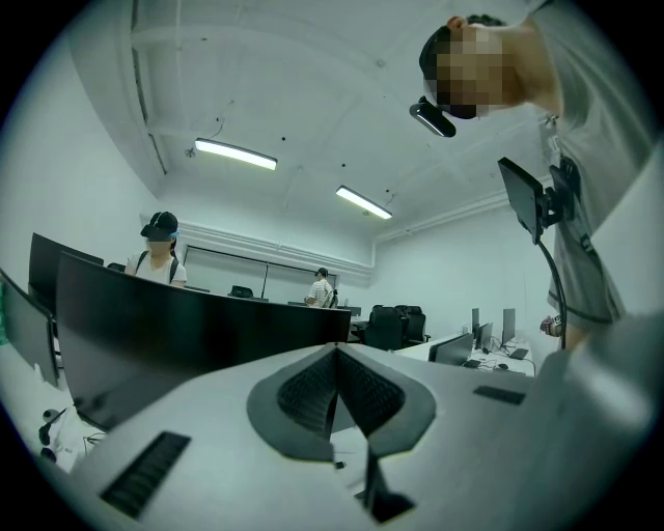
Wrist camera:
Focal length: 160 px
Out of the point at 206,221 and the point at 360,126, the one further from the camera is the point at 206,221.
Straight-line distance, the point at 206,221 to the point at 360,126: 3.2 m.
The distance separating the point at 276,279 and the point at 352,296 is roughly 2.0 m.
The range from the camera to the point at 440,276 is 2.8 m.
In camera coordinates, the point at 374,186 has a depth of 2.8 m.
